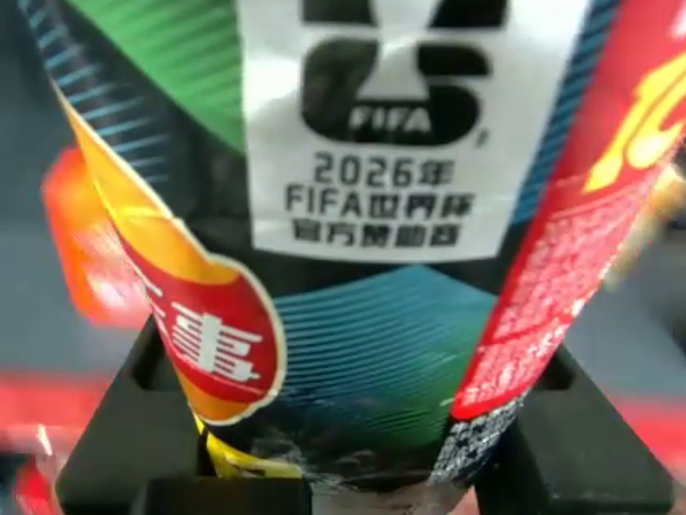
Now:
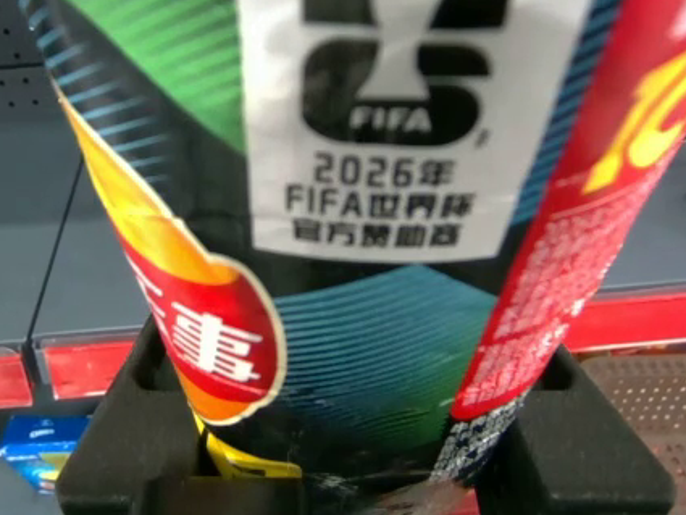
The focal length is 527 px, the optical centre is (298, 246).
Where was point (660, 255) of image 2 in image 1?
[631, 375]
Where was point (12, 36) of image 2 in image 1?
out of view
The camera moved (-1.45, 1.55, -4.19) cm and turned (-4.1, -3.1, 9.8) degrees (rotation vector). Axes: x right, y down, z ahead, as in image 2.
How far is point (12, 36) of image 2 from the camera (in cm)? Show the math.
Same point in image 1: out of view, so can't triangulate
Depth ≈ 46.6 cm
